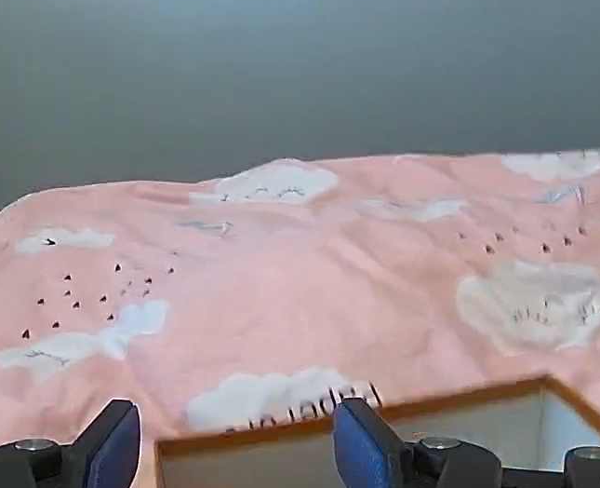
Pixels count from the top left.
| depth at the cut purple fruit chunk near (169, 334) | not in frame |
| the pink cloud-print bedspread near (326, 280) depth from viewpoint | 27.9 inches |
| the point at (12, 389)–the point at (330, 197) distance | 27.3 inches |
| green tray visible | no |
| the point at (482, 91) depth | 83.4 inches |
